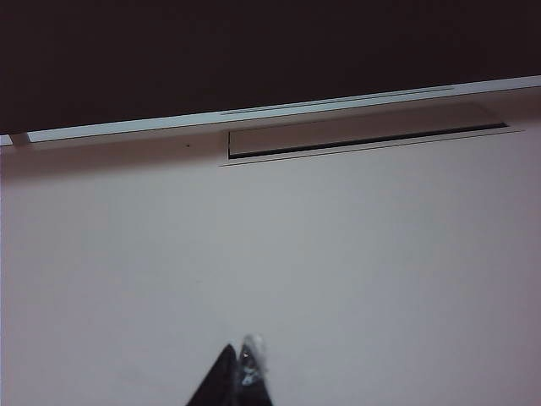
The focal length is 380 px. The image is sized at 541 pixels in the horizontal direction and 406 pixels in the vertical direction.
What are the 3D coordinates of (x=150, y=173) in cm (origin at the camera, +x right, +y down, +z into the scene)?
(-15.6, -3.5, 48.1)

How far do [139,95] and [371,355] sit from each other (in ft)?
1.584

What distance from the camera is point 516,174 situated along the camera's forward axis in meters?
0.417

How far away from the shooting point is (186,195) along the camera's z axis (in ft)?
1.414

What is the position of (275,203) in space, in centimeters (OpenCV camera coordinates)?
(0.1, 0.2, 40.4)

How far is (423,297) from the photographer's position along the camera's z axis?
0.282 metres

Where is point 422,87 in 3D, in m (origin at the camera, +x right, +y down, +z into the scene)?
(0.232, -0.180, 0.609)

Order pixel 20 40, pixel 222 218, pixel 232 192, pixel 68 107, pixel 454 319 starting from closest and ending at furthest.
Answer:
pixel 454 319
pixel 222 218
pixel 232 192
pixel 20 40
pixel 68 107

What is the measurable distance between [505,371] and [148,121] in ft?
1.799

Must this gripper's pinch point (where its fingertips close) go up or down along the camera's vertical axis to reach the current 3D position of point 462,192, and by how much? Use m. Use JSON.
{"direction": "up", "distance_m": 0.047}

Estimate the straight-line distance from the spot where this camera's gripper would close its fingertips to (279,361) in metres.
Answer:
0.165

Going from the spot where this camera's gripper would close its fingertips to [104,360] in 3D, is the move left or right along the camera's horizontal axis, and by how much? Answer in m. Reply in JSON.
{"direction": "left", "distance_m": 0.105}

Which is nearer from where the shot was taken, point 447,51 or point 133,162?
point 133,162

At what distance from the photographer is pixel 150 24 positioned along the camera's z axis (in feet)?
1.688

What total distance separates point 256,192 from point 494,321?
9.95 inches

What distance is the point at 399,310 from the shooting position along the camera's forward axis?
27.4 centimetres

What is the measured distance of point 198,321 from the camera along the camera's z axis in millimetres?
279

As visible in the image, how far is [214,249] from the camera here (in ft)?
1.139

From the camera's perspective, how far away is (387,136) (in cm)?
52.2

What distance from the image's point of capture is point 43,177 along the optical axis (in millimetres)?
493

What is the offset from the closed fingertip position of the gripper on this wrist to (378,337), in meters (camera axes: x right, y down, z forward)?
(0.077, 0.053, 0.161)

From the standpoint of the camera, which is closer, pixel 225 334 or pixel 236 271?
pixel 225 334

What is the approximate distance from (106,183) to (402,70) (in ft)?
1.488

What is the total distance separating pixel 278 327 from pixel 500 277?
17.4 centimetres

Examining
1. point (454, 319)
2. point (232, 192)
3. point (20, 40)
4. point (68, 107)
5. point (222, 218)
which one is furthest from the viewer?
point (68, 107)

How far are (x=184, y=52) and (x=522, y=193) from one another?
1.477 feet

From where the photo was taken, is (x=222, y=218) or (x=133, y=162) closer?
(x=222, y=218)
